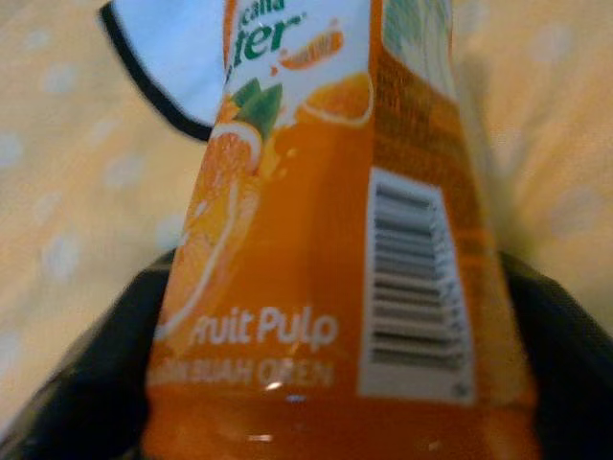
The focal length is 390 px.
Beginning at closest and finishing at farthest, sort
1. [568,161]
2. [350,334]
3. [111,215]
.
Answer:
[350,334]
[568,161]
[111,215]

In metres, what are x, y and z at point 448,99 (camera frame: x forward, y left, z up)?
(0.081, -0.030, 0.027)

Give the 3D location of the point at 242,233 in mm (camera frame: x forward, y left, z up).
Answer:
(62, 10, -1)

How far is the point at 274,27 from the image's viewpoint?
0.08 m

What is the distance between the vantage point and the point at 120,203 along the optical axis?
13.1cm

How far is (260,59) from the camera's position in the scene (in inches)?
3.08

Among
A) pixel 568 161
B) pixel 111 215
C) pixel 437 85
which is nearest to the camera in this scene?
pixel 437 85

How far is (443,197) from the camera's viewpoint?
0.07 meters

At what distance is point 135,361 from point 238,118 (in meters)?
0.05

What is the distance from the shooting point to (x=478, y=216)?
0.225 feet

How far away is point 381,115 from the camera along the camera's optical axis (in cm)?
6.7

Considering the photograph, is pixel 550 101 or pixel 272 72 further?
pixel 550 101

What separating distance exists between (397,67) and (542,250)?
0.06 metres

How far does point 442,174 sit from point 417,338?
0.094 feet

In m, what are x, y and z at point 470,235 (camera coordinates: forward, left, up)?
(0.065, -0.028, -0.001)

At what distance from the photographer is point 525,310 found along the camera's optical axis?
0.228 ft

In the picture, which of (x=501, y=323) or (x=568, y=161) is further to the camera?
(x=568, y=161)

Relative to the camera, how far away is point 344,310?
0.06m

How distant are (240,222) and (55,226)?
101 mm

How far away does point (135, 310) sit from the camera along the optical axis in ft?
0.22

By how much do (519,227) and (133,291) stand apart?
9.4cm

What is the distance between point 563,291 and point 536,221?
0.03 meters

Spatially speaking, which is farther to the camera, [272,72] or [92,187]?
[92,187]
